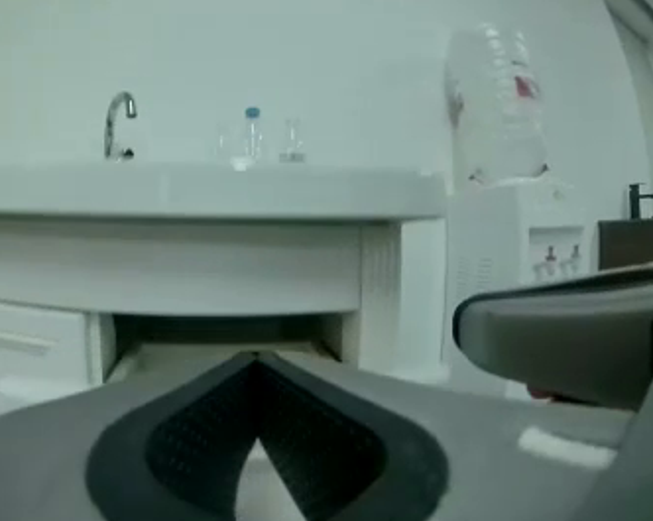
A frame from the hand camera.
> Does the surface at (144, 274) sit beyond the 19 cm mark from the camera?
yes
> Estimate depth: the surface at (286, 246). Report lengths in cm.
Roughly 29.1 cm.
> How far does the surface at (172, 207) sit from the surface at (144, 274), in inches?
Approximately 3.2 in.
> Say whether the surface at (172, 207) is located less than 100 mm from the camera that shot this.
no
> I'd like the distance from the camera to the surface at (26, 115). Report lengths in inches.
Around 18.8 in.
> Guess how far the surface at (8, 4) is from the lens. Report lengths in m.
Its depth is about 0.367 m.
